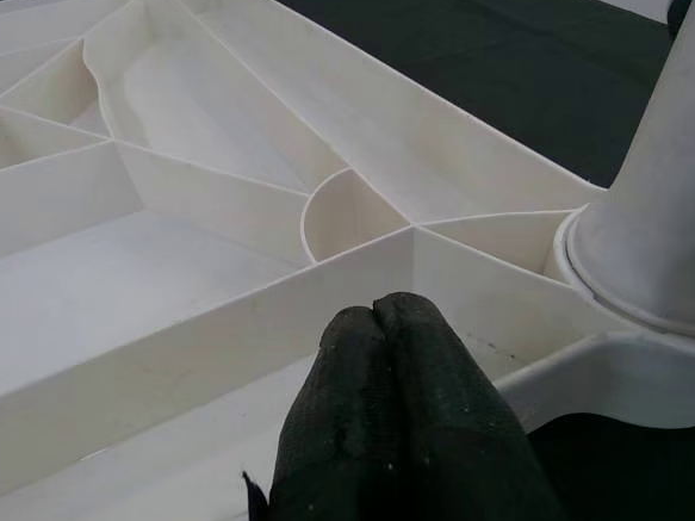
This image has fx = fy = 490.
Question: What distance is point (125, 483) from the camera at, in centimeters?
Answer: The camera sees point (125, 483) at a depth of 13.4 cm.

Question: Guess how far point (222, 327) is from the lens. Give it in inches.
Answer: In this image, the depth of point (222, 327) is roughly 5.4 in.

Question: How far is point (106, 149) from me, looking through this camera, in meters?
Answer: Point (106, 149) lies at roughly 0.204 m from the camera.

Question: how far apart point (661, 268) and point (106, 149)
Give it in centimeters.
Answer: distance from point (661, 268) to point (106, 149) is roughly 20.3 cm

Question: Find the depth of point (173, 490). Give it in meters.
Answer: The distance from the camera to point (173, 490) is 0.131 m.

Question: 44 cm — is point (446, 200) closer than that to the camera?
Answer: yes

